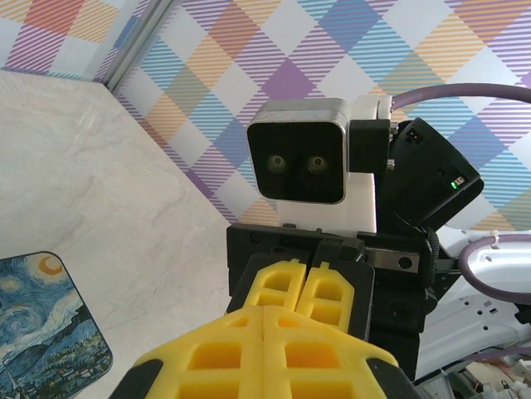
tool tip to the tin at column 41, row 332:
25.5 centimeters
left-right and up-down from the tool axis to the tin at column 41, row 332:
17.8 centimeters left, then 13.8 centimeters down
